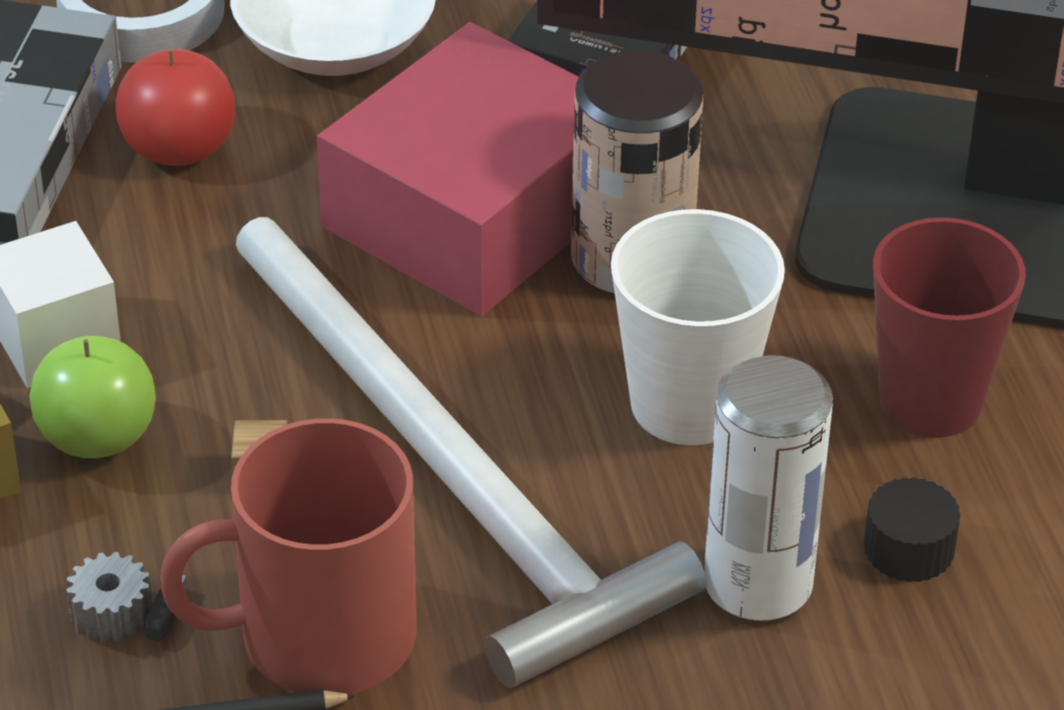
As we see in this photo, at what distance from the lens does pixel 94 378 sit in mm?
1534

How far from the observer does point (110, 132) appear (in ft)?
5.762

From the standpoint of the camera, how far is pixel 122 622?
4.853 ft

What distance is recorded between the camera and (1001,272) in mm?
1563

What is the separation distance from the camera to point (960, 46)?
64.34 inches

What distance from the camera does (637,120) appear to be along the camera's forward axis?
5.174 feet

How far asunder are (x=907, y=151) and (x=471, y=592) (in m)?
0.401

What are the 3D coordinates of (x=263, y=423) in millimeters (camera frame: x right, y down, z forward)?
(-134, 34, 1553)

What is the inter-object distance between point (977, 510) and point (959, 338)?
9.0cm

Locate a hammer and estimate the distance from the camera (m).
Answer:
(477, 482), 1.528 m

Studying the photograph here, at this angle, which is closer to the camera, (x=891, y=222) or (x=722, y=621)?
(x=722, y=621)

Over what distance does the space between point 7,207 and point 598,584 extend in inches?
15.78

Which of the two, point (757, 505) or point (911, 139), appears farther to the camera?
point (911, 139)

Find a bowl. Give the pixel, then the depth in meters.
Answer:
(332,31), 1.818 meters

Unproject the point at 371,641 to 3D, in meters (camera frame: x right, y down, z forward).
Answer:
(-0.075, 0.133, 1.442)

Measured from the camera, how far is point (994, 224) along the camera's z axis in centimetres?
169.1

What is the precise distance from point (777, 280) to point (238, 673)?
1.070 feet

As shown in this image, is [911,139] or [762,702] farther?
[911,139]

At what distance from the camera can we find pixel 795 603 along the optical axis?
58.69 inches
